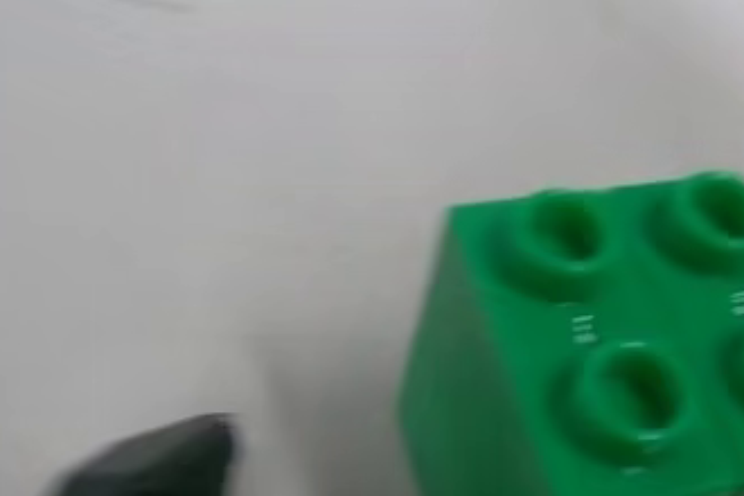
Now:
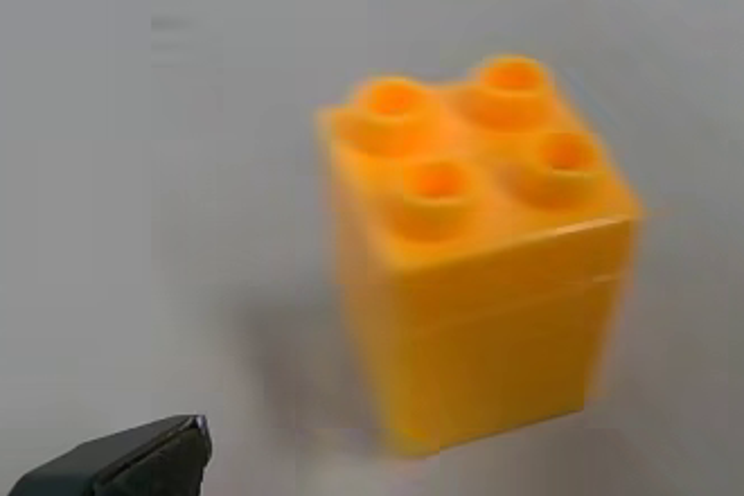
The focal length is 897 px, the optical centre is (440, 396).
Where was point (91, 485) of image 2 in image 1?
on the gripper
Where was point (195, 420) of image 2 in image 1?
on the gripper
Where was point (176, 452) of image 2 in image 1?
on the gripper
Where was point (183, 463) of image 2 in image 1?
on the gripper
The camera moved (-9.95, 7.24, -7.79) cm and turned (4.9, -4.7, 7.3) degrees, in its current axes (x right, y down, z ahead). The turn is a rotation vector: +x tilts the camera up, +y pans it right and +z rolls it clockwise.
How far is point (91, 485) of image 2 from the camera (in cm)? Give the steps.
In image 1: it moves with the camera, so can't triangulate
Depth by eye ≈ 7.3 cm
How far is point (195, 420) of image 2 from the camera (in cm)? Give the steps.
In image 1: it moves with the camera, so can't triangulate
Depth by eye ≈ 9.9 cm
